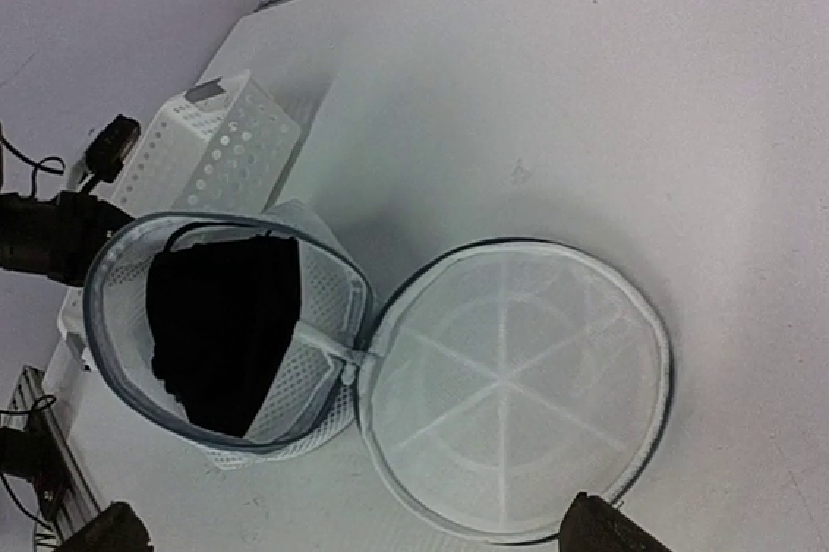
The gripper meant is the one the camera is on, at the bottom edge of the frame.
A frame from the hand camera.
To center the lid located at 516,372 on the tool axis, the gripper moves 8.1 cm right and 6.1 cm down.
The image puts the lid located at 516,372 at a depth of 24.4 cm.
